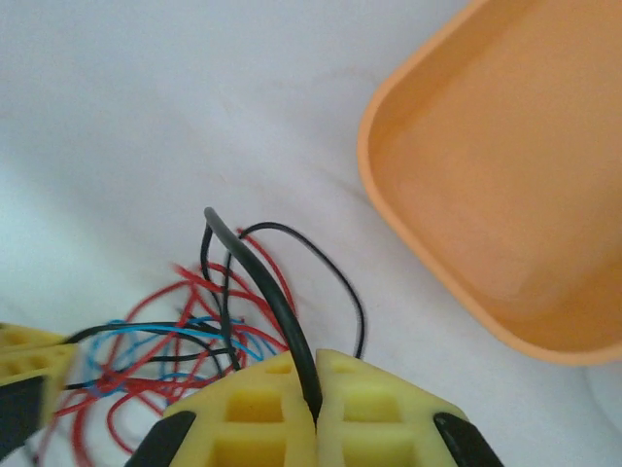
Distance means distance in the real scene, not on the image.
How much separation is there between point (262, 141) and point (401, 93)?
0.324 ft

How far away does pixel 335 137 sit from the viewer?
0.822 feet

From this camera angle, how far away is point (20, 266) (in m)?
0.26

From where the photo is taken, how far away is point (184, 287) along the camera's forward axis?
251 mm

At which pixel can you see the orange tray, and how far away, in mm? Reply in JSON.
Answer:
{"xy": [505, 195], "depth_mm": 234}

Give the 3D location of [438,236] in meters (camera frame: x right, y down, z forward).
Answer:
(0.080, 0.002, 0.236)

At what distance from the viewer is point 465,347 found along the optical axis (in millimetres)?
231

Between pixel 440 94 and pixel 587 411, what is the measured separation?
0.21 m

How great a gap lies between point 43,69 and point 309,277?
0.808 feet

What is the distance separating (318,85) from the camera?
25.5 centimetres

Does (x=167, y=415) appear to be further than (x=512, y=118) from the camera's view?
No

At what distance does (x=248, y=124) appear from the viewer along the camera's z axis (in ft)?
0.84

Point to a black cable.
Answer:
(262, 282)

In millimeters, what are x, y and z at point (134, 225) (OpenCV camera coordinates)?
(-119, -6, 259)

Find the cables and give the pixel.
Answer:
[165,350]

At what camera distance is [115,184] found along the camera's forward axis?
0.862 feet

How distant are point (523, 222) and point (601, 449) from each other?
0.451 feet

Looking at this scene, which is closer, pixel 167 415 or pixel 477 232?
pixel 167 415

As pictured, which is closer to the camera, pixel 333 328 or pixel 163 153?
pixel 333 328

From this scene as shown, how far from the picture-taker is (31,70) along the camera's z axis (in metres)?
0.28
